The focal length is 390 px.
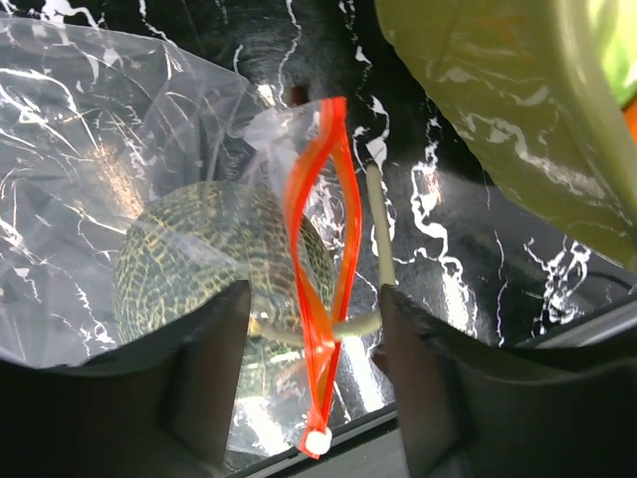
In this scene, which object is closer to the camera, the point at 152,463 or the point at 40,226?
the point at 152,463

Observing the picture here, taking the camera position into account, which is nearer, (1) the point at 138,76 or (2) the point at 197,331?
(2) the point at 197,331

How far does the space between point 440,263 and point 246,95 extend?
0.679 ft

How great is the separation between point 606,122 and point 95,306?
0.30 metres

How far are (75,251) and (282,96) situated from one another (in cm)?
16.8

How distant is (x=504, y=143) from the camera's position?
19.3 centimetres

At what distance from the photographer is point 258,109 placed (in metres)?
0.24

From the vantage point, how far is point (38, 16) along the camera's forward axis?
0.650 feet

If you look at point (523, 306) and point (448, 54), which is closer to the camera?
point (448, 54)

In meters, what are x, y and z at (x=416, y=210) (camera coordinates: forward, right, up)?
(0.305, 0.076, 0.025)

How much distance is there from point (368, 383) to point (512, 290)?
16.4 centimetres

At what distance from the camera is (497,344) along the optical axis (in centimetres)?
39.7

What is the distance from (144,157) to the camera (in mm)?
239

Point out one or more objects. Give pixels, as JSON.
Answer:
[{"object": "melon", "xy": [199, 259]}]

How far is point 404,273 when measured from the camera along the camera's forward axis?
328 millimetres

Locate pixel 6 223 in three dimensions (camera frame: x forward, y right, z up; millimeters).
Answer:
(234, -191, 12)

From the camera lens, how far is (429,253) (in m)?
0.33

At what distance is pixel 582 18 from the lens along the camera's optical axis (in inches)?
3.69
